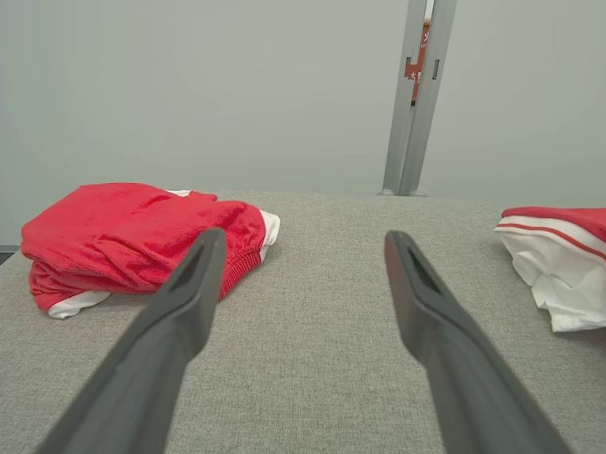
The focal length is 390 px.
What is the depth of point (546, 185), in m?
0.80
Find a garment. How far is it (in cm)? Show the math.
Location: (108, 241)
Endpoints: (28, 257), (278, 226)
Size in the image = sqrt((278 - 28)^2 + (257 - 226)^2) = 252 px
Physical size ≈ 19.2 cm
Distance = focal length * physical size / size in the image = 390 * 19.2 / 252 = 29.7 cm
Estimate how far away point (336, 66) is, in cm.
69.6
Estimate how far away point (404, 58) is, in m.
0.69
